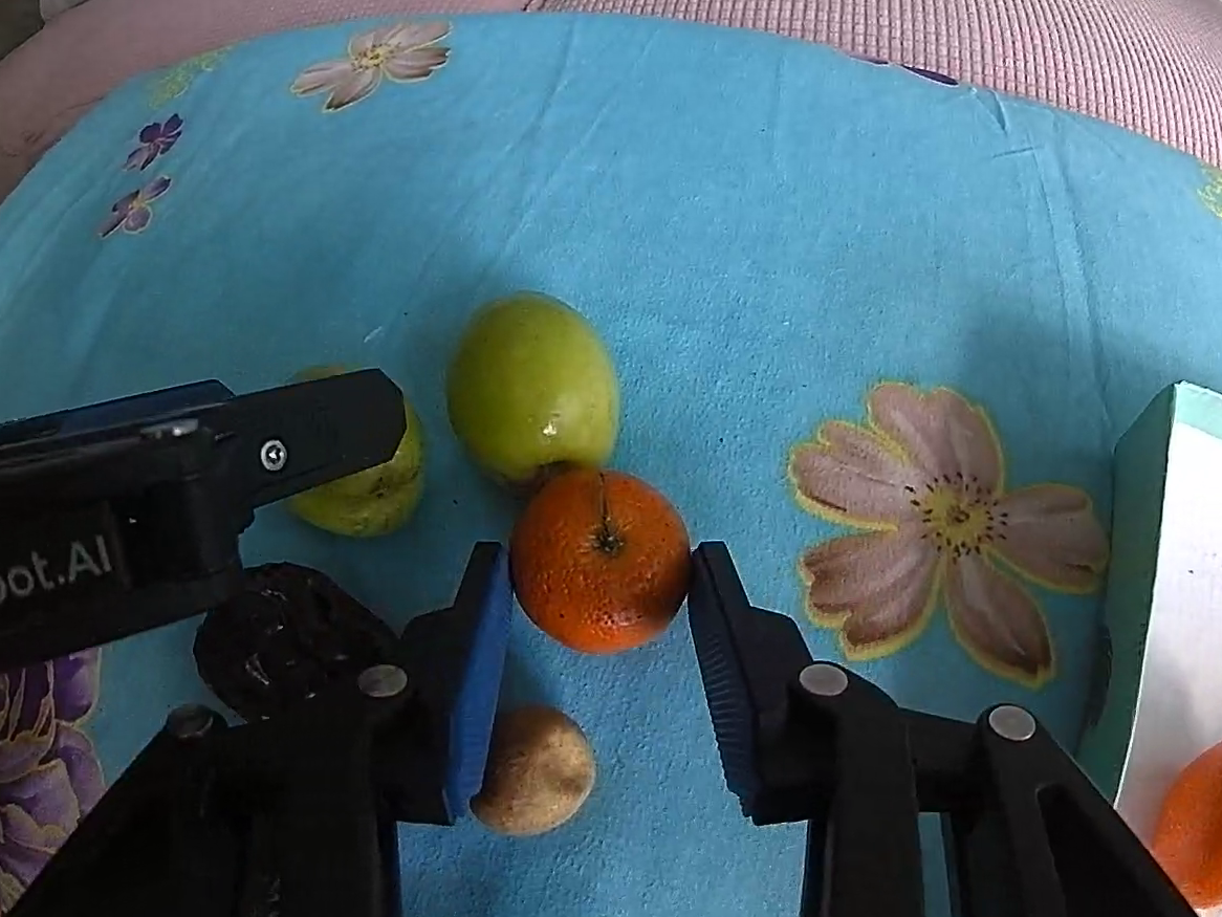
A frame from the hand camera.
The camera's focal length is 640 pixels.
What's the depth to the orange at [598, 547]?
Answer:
Approximately 111 millimetres.
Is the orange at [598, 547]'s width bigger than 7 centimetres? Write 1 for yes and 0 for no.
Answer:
0
